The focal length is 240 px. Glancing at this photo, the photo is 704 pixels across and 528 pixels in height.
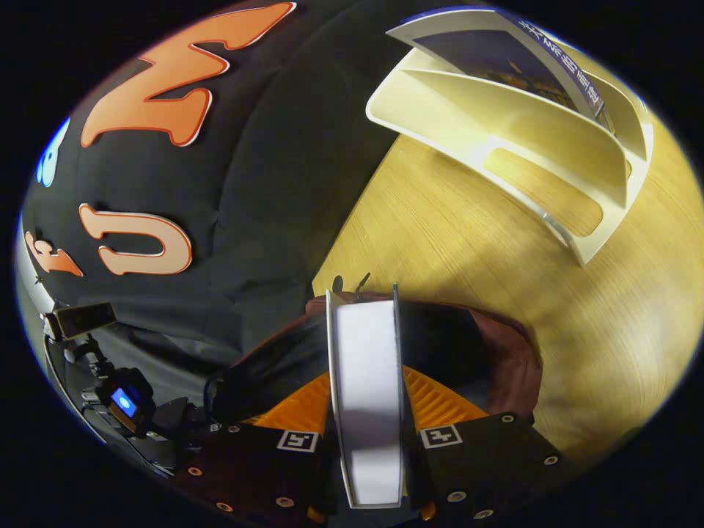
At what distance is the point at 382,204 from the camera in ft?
1.587

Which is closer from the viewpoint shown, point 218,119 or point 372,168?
point 218,119

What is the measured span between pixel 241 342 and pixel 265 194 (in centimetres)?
63.5

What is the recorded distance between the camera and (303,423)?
76 millimetres

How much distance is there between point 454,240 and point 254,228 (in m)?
0.410

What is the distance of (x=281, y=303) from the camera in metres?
0.746

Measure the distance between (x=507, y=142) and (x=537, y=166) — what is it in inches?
2.49

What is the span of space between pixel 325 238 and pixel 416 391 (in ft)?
1.831

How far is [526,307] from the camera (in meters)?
0.209

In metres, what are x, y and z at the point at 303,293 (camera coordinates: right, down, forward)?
(-0.162, 0.111, 0.766)

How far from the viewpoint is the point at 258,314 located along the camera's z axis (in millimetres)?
735

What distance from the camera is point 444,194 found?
1.121 feet

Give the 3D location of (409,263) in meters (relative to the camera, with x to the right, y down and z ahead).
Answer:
(0.099, -0.001, 0.396)

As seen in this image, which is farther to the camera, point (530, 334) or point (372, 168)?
point (372, 168)

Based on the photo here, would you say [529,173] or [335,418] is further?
[529,173]

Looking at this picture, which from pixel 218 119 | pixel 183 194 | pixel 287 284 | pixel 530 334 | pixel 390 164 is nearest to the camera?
pixel 530 334

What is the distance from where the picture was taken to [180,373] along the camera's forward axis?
727mm

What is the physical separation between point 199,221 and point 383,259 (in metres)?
0.393

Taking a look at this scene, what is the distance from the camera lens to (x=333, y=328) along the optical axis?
0.386ft

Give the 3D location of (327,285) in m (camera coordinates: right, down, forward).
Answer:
(-0.070, 0.070, 0.667)

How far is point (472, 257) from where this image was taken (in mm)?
288

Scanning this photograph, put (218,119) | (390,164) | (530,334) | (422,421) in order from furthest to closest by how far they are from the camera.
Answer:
(390,164) > (218,119) > (530,334) > (422,421)

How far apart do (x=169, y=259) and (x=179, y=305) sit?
0.795 feet
